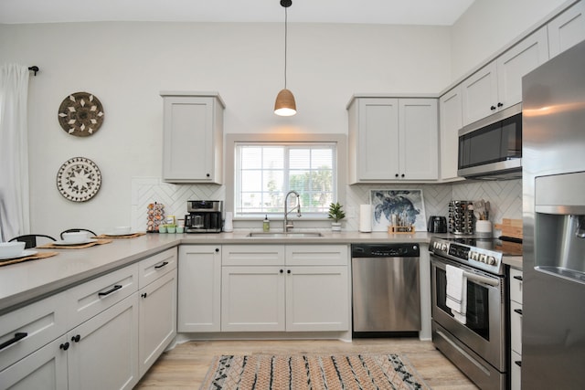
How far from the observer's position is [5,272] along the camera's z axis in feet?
4.07

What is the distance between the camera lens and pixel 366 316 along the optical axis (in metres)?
2.51

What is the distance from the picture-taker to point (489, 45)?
8.88ft

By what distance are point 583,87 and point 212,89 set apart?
3040 mm

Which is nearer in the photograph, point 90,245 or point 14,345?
point 14,345

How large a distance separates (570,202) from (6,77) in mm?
4733

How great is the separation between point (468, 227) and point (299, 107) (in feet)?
6.94

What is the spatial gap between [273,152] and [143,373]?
2.30 meters

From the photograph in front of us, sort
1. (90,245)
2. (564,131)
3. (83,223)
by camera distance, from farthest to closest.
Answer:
(83,223) → (90,245) → (564,131)

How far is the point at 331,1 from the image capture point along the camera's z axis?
2936mm

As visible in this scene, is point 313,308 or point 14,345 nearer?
point 14,345

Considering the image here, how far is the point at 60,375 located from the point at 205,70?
2.98 m

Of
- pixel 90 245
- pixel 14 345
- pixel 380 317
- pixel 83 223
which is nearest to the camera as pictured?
pixel 14 345

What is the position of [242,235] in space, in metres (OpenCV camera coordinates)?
(-0.48, 0.39, 2.80)

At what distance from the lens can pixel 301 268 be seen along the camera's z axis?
253 cm

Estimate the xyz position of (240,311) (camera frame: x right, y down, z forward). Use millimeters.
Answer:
(-449, 1018, 2510)

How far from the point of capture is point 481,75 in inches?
89.4

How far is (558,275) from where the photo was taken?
3.86 feet

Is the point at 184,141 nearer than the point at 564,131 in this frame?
No

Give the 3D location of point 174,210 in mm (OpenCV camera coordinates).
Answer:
(-1299, 171, 3166)

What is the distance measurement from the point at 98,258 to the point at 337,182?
2.34 metres

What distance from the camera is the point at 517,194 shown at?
7.71 feet

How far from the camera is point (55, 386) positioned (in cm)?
114
